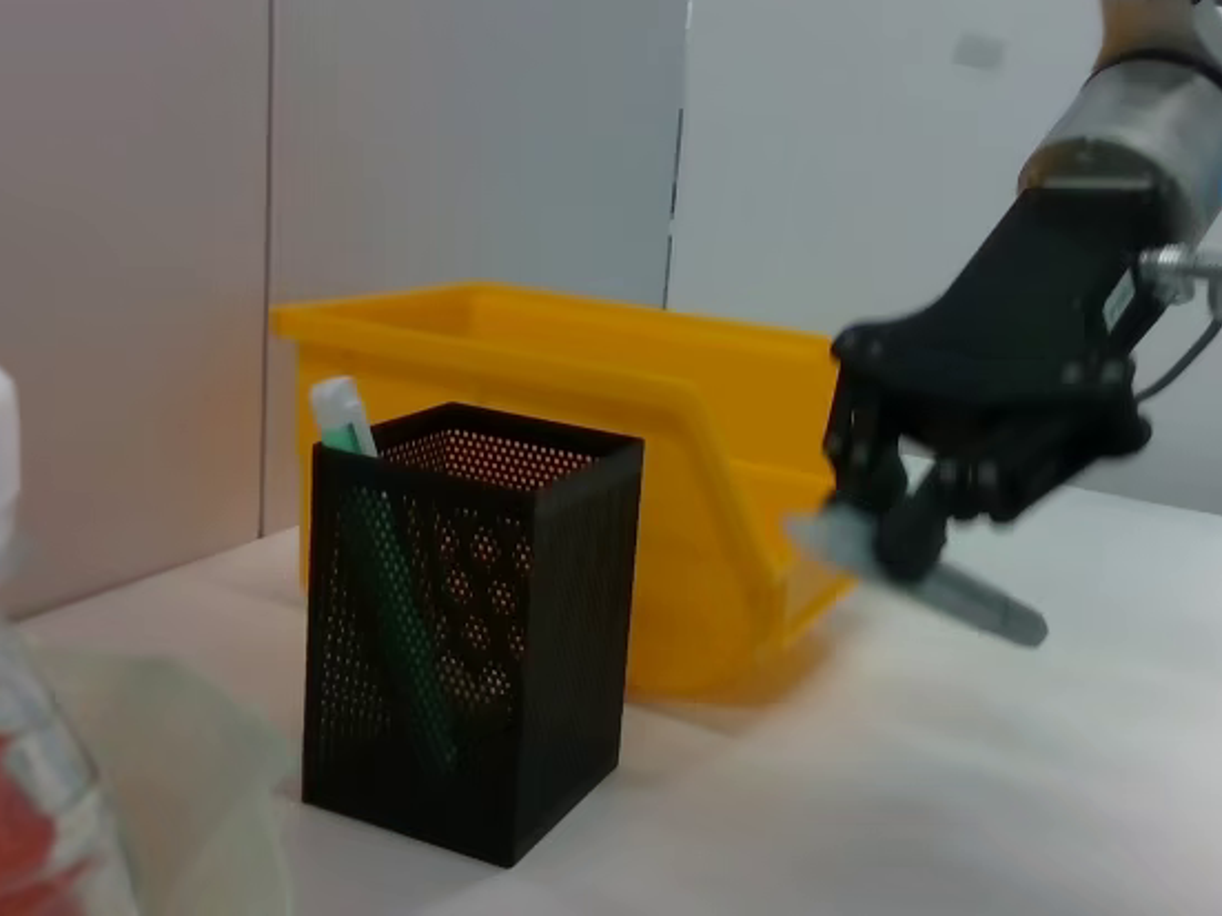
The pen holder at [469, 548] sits 36.6 centimeters from the camera.
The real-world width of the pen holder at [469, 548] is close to 9.7 centimeters.
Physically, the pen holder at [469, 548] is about 13.5 centimeters in length.
